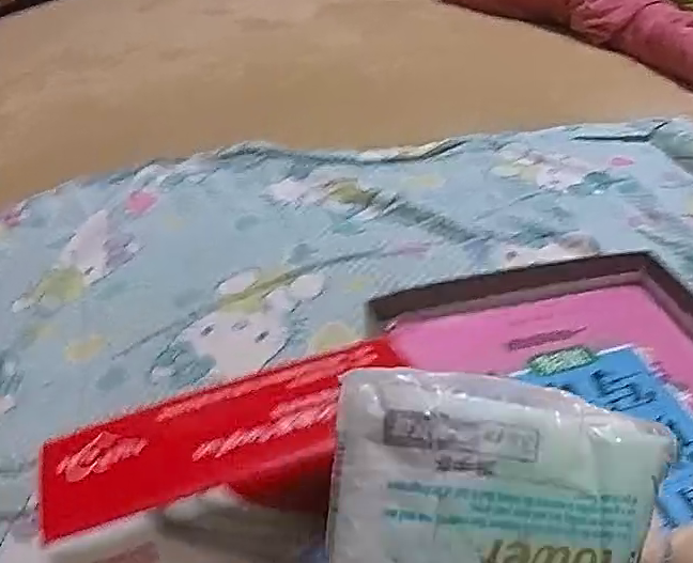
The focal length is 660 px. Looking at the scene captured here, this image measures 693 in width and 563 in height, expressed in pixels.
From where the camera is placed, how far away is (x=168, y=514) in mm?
236

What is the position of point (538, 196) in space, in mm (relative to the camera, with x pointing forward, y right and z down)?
(589, 173, -83)

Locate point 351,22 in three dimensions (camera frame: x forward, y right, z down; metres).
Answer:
(1.096, -0.009, -0.456)

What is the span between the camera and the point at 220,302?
48.0cm

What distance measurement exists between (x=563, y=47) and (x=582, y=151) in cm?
41.3

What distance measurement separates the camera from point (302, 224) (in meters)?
0.559

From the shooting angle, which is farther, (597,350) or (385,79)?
(385,79)

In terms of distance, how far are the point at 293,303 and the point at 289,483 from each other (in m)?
0.234

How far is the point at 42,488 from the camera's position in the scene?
0.815 feet

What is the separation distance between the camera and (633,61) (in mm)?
954

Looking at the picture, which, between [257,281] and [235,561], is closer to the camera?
[235,561]

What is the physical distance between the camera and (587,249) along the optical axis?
1.697 ft

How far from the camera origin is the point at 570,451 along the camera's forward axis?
0.085 m

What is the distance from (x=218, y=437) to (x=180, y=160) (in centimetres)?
45.4

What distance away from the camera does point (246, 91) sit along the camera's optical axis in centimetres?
81.8

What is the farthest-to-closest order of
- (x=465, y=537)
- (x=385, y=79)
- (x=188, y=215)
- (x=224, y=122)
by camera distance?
1. (x=385, y=79)
2. (x=224, y=122)
3. (x=188, y=215)
4. (x=465, y=537)

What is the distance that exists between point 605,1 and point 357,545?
1.102 m

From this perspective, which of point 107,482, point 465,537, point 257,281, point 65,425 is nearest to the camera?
point 465,537

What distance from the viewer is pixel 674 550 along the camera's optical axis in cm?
25.4

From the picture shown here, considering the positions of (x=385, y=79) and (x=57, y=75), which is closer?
(x=385, y=79)

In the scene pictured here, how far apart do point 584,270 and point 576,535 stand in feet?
1.309

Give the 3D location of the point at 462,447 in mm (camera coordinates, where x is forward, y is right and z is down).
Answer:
(85, 15, 22)

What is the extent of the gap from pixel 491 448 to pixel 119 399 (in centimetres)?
36.8
